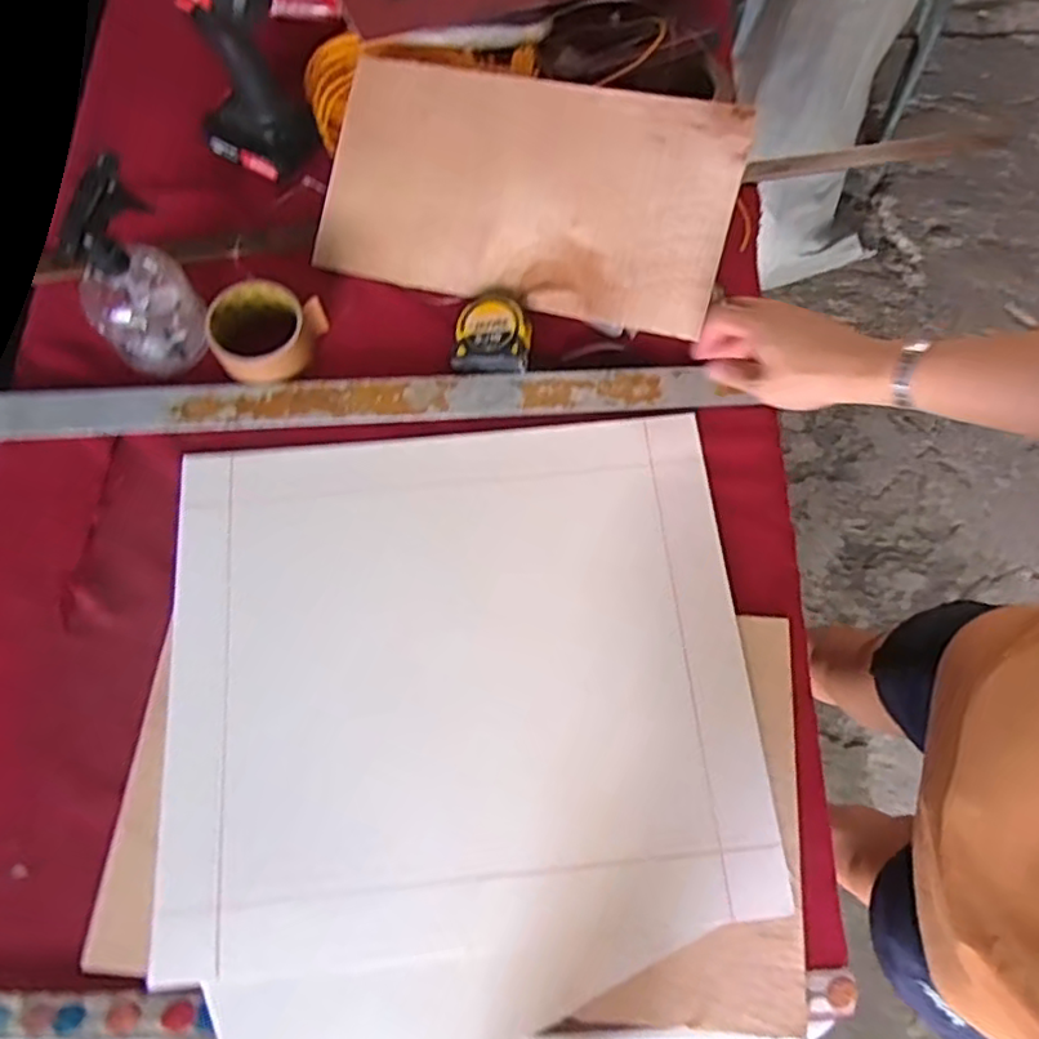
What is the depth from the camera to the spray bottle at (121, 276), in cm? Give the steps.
Edge pixels: (77, 185), (187, 371)
Physical size across the view ~ 17.8 cm
Size in the image = sqrt((187 - 77)**2 + (371 - 185)**2) = 216 px
Focal length ~ 740 px
Depth = focal length * physical size / size in the image = 740 * 17.8 / 216 = 61.0 cm
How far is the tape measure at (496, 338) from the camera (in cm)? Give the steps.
Edge pixels: (454, 333), (532, 333)
Physical size across the view ~ 7.1 cm
Size in the image = 532 - 454 = 78 px
Depth = focal length * physical size / size in the image = 740 * 7.1 / 78 = 67.4 cm
